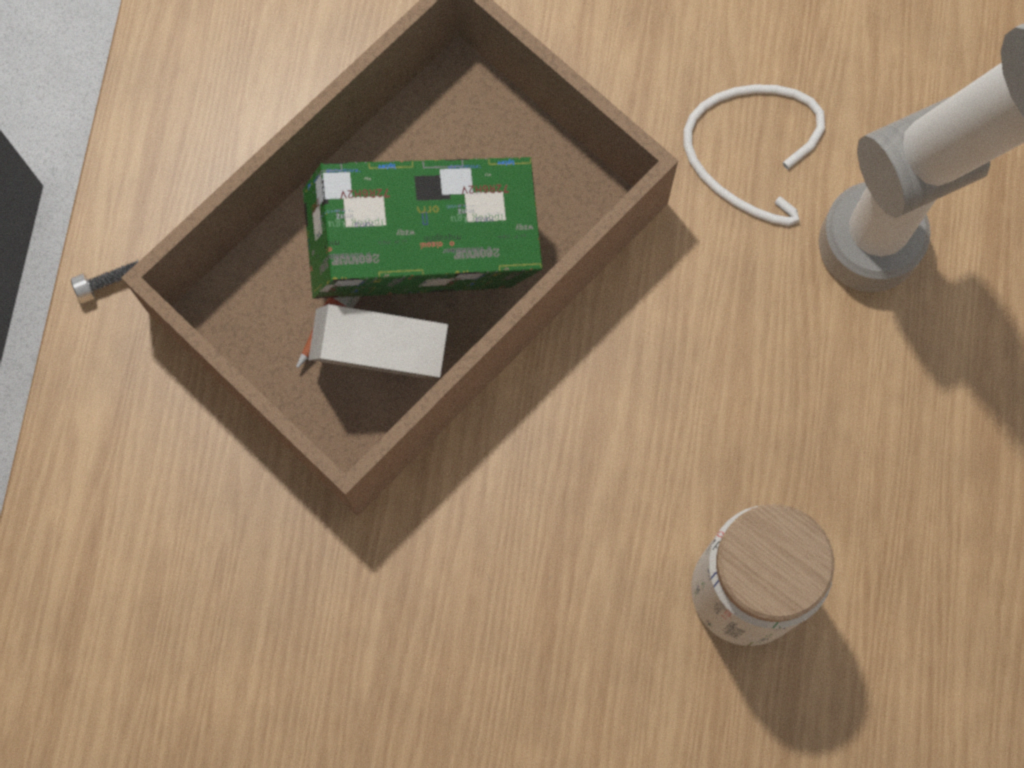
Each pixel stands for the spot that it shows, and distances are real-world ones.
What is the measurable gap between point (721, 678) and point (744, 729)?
1.35 inches

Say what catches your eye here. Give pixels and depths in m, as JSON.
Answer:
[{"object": "jar", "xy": [763, 574], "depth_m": 0.887}, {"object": "box", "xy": [421, 226], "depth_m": 0.971}]

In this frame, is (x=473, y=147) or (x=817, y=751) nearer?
(x=817, y=751)

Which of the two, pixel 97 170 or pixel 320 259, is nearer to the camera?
pixel 320 259

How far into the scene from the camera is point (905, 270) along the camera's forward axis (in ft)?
3.383

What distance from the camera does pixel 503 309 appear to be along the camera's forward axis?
41.59 inches

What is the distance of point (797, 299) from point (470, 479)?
252 mm

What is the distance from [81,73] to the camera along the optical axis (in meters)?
1.986

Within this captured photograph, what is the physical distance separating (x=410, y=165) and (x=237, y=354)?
183 mm

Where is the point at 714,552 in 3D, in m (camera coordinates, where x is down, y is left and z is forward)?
(0.097, -0.117, 0.908)

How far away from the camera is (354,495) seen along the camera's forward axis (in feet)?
3.191

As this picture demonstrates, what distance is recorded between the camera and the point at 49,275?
1.916 m

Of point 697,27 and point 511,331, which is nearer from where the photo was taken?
point 511,331

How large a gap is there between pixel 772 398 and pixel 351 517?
0.288 metres

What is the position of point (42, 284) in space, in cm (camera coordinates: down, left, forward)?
(-12.1, 57.1, 191.3)

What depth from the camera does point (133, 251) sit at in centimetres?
107.2

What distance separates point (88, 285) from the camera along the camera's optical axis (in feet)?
3.448

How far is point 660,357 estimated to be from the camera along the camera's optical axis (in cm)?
105.0
